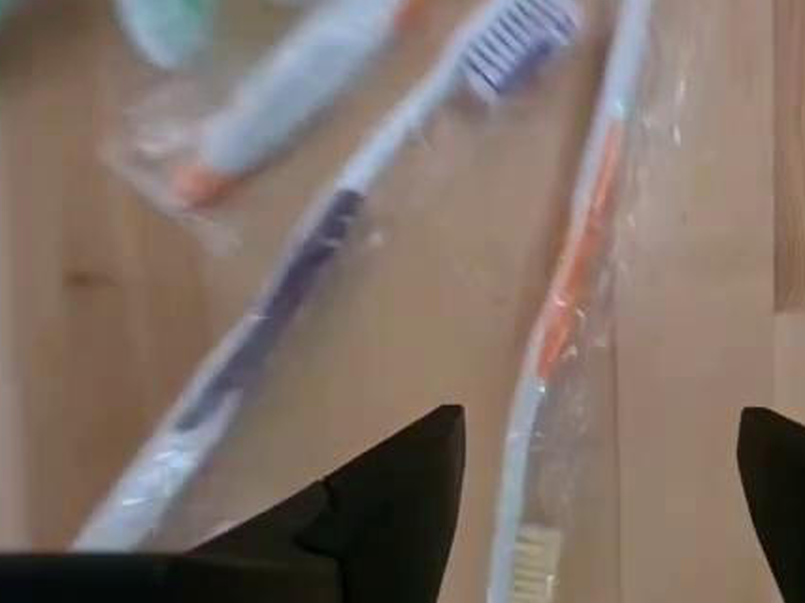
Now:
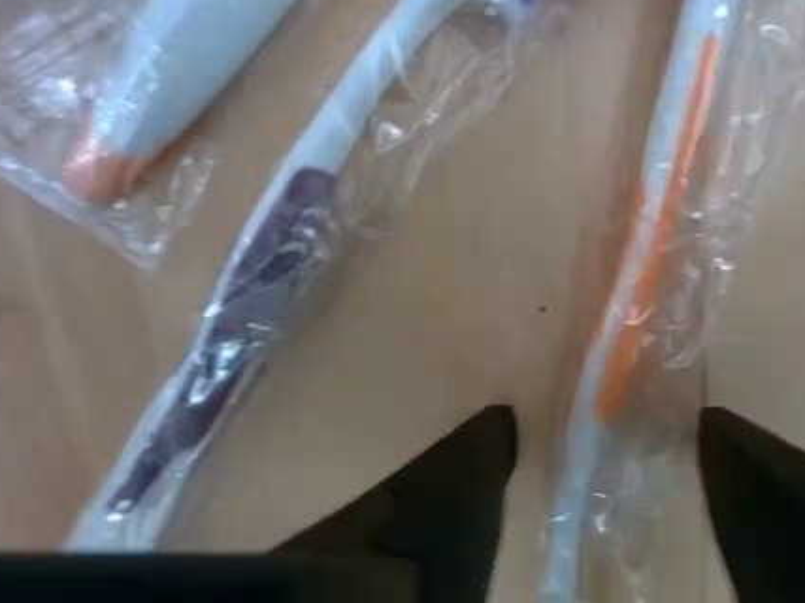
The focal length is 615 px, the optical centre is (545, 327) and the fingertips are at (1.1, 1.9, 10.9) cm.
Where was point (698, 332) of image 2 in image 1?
[610, 323]
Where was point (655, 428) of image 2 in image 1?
[579, 390]
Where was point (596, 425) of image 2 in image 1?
[538, 380]
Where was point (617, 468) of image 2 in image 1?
[552, 418]
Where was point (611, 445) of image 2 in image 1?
[548, 398]
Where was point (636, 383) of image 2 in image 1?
[566, 349]
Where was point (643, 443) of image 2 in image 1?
[571, 400]
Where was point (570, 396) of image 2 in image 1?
[520, 360]
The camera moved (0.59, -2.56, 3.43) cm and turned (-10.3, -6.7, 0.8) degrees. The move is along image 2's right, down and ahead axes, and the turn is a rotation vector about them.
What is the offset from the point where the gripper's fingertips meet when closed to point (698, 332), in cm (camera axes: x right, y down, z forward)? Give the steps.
In image 1: (610, 323)
Lens distortion: small
Corrected for the turn = (610, 323) rotated by (10.3, 6.7, -0.8) degrees = (685, 208)
Shift in y = 208 - 332 = -124 px
Pixels from centre = 208 - 327 = -119 px
Depth = (focal length * move down - pixels from centre * move ahead) / shift = (615 * (-2.56) - (-119) * 3.43) / (-124) = (-1574.4 - (-408.17)) / (-124) = -1166.23 / (-124) = 9.4 cm
Right of the camera = (x - centre x) * depth / focal length = (698 - 545) * 9.4 / 615 = 2.3 cm
Down from the camera = (y - centre y) * depth / focal length = (332 - 327) * 9.4 / 615 = 0.1 cm
From the fingertips = (right, down, depth) - fingertips = (2.3, 0.1, 9.4) - (1.1, 1.9, 10.9) = (1.2, -1.8, -1.5) cm
Between the fingers? no
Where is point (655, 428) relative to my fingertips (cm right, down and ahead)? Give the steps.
In image 1: (579, 390)
Lens distortion: small
Corrected for the turn = (579, 390) rotated by (10.3, 6.7, -0.8) degrees = (652, 278)
Shift in y = 278 - 428 = -150 px
Pixels from centre = 278 - 327 = -49 px
Depth = (focal length * move down - pixels from centre * move ahead) / shift = (615 * (-2.56) - (-49) * 3.43) / (-150) = (-1574.4 - (-168.07)) / (-150) = -1406.33 / (-150) = 9.4 cm
Right of the camera = (x - centre x) * depth / focal length = (655 - 545) * 9.4 / 615 = 1.7 cm
Down from the camera = (y - centre y) * depth / focal length = (428 - 327) * 9.4 / 615 = 1.5 cm
From the fingertips = (right, down, depth) - fingertips = (1.7, 1.5, 9.4) - (1.1, 1.9, 10.9) = (0.6, -0.4, -1.5) cm
Between the fingers? yes
